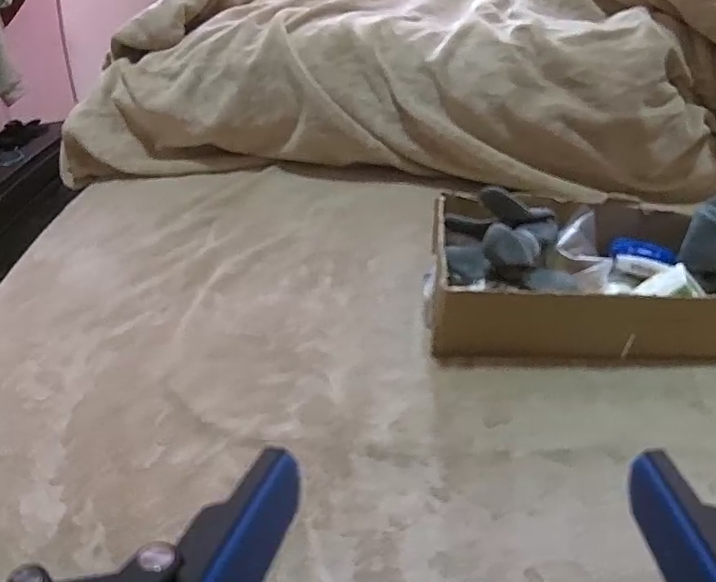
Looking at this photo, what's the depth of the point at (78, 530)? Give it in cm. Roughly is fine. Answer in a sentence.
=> Its depth is about 27 centimeters.
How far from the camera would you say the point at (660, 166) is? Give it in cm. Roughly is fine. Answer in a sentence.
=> It's roughly 47 centimeters from the lens.
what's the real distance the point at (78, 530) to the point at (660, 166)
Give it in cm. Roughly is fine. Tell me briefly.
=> Estimated: 63 centimeters.
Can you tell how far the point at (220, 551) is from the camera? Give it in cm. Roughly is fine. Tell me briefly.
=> Somewhere near 8 centimeters.
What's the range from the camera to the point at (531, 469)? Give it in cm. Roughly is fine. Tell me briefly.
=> About 28 centimeters.
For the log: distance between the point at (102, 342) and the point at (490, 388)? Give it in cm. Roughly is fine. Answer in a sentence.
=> That's roughly 32 centimeters.
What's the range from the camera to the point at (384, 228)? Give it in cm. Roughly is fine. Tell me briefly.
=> 49 centimeters.
